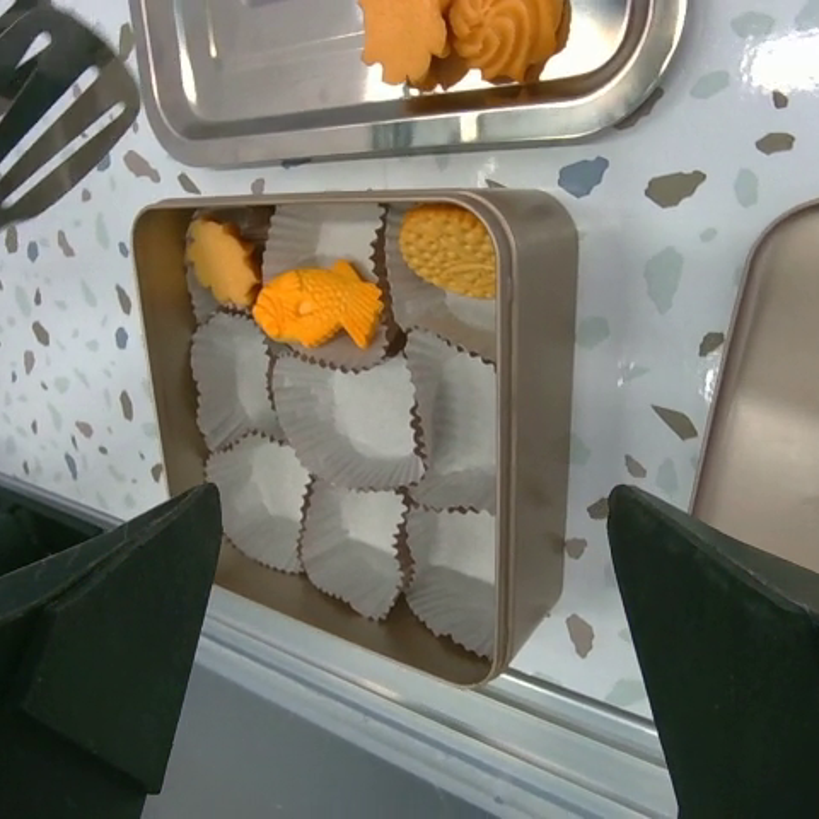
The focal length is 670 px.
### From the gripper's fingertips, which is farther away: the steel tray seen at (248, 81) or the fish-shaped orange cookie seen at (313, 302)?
the steel tray

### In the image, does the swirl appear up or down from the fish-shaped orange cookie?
up

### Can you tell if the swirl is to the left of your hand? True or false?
false

